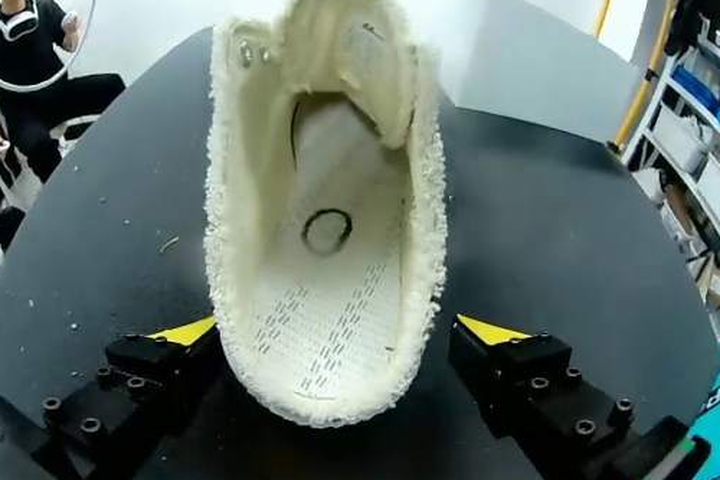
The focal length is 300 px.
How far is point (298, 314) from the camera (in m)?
0.114
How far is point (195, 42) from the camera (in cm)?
41.1
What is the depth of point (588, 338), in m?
0.125
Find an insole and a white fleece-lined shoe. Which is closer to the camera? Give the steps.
Insole: pixel (329, 284), depth ≈ 12.6 cm
White fleece-lined shoe: pixel (326, 183), depth ≈ 17.1 cm
Comparison: 12.6 < 17.1
Closer: insole
